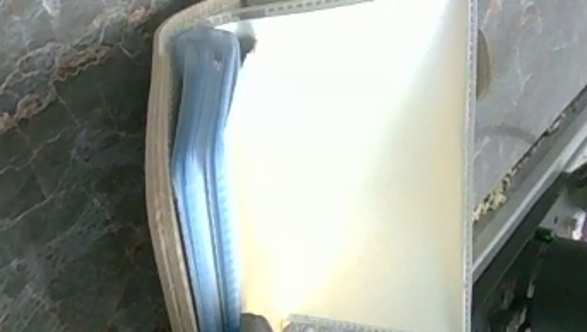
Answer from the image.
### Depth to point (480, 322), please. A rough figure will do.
roughly 38 cm

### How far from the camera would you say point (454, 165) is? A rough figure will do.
roughly 18 cm

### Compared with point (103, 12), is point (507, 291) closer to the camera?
no

